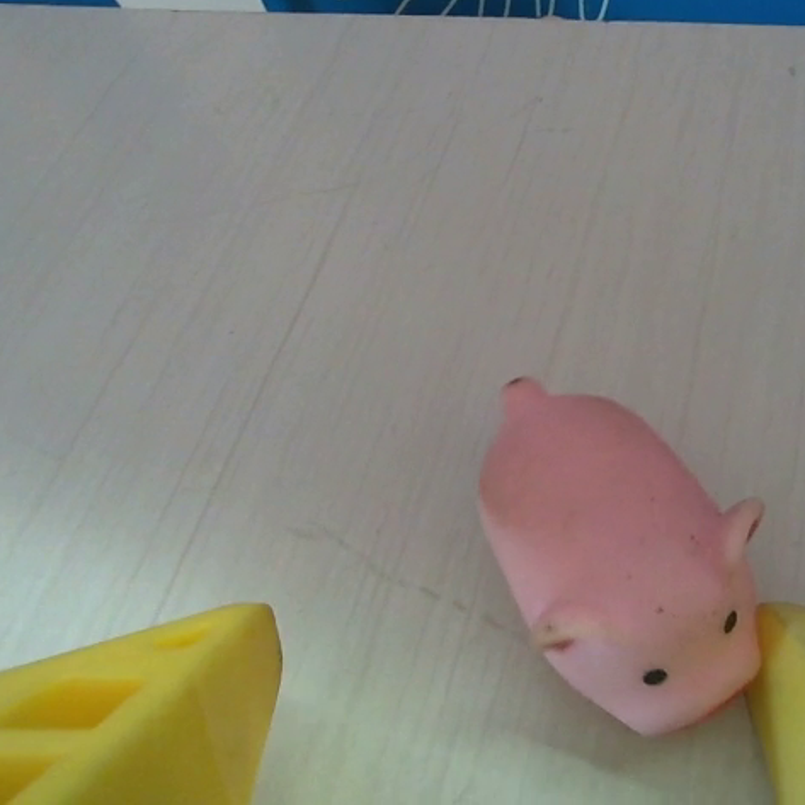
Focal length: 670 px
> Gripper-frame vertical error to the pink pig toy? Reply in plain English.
Should be 0.020m up.
